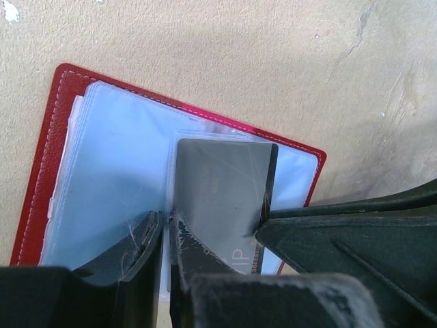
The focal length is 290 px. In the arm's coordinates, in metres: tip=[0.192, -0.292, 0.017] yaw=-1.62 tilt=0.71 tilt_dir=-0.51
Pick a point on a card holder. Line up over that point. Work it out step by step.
Card holder: at (61, 136)
Where the gripper would land: (160, 211)
Gap right in the picture ≈ -0.045 m
Gap up in the picture ≈ 0.042 m
Picture right, in the arm's axes = (cos(yaw), sin(yaw)) = (cos(-1.62), sin(-1.62)) = (-0.049, -0.999)
Picture up, in the arm's axes = (-sin(yaw), cos(yaw)) = (0.999, -0.049)
Move = gap right · picture right + gap up · picture up = -0.045 · (-0.049, -0.999) + 0.042 · (0.999, -0.049) = (0.044, 0.043) m
Target = tip + move = (0.192, -0.292) + (0.044, 0.043) = (0.236, -0.249) m
Length of the move = √(0.044² + 0.043²) = 0.062 m
Lined up before moving (within 0.02 m)? 0.062 ≥ 0.02, so no
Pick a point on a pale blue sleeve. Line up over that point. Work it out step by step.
Pale blue sleeve: at (113, 171)
Where the gripper would land: (160, 211)
Gap right in the picture ≈ -0.024 m
Gap up in the picture ≈ 0.025 m
Picture right, in the arm's axes = (cos(yaw), sin(yaw)) = (cos(-1.62), sin(-1.62)) = (-0.049, -0.999)
Picture up, in the arm's axes = (-sin(yaw), cos(yaw)) = (0.999, -0.049)
Move = gap right · picture right + gap up · picture up = -0.024 · (-0.049, -0.999) + 0.025 · (0.999, -0.049) = (0.026, 0.023) m
Target = tip + move = (0.192, -0.292) + (0.026, 0.023) = (0.218, -0.269) m
Length of the move = √(0.026² + 0.023²) = 0.035 m
Lined up before moving (within 0.02 m)? 0.035 ≥ 0.02, so no
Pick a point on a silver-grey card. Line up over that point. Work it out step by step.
Silver-grey card: at (221, 184)
Where the gripper would land: (160, 211)
Gap right in the picture ≈ 0.032 m
Gap up in the picture ≈ 0.014 m
Picture right, in the arm's axes = (cos(yaw), sin(yaw)) = (cos(-1.62), sin(-1.62)) = (-0.049, -0.999)
Picture up, in the arm's axes = (-sin(yaw), cos(yaw)) = (0.999, -0.049)
Move = gap right · picture right + gap up · picture up = 0.032 · (-0.049, -0.999) + 0.014 · (0.999, -0.049) = (0.012, -0.033) m
Target = tip + move = (0.192, -0.292) + (0.012, -0.033) = (0.204, -0.325) m
Length of the move = √(0.012² + (-0.033)²) = 0.035 m
Lined up before moving (within 0.02 m)? 0.035 ≥ 0.02, so no
